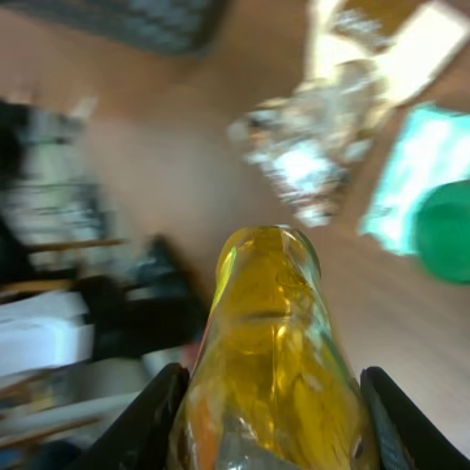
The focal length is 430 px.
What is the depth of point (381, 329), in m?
0.384
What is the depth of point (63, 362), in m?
0.422
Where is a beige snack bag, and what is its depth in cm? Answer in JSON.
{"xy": [384, 43], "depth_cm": 36.0}
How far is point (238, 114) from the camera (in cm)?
53.8
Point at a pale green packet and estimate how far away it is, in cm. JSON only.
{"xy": [451, 141], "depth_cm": 32.4}
